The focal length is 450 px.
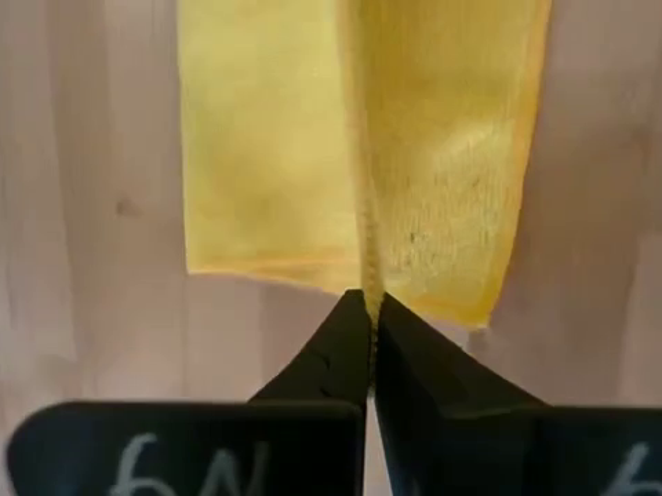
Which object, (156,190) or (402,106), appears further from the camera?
(156,190)

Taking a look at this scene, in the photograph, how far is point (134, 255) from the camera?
24.1 cm

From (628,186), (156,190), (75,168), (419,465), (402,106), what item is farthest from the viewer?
(75,168)

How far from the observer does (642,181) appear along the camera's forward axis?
5.38 inches

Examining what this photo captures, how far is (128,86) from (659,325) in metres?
0.24

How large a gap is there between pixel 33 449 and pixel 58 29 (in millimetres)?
280

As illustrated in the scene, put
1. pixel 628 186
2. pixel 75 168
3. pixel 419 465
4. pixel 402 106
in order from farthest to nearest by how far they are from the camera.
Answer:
pixel 75 168
pixel 402 106
pixel 628 186
pixel 419 465

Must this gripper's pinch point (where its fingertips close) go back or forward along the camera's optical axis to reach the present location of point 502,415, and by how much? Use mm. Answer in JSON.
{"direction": "back", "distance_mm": 67}

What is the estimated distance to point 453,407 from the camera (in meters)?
0.06

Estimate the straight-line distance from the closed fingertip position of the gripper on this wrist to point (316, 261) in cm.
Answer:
8.0

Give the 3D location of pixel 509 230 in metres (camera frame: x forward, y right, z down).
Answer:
(0.154, 0.061, -0.006)

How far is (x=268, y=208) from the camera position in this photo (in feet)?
0.63

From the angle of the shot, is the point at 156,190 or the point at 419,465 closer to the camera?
the point at 419,465

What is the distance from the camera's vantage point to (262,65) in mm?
183

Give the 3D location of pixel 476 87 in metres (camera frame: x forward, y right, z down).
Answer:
(0.150, 0.048, -0.053)

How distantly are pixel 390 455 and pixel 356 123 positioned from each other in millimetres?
123

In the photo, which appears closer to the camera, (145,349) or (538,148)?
(538,148)

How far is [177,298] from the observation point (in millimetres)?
231

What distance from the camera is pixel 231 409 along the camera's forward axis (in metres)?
0.04

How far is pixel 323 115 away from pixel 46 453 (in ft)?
0.52

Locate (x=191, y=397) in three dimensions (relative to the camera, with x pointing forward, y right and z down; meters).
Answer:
(0.237, -0.074, 0.079)

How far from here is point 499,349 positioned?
16.2 centimetres

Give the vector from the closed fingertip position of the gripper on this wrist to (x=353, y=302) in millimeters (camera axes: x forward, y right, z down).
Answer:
(-3, -3, -6)

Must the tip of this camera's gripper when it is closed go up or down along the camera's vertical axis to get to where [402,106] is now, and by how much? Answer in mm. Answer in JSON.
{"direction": "up", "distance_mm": 68}

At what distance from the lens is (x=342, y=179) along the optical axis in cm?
17.6

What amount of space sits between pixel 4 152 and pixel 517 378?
0.32 meters

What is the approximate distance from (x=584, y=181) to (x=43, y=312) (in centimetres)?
31.0
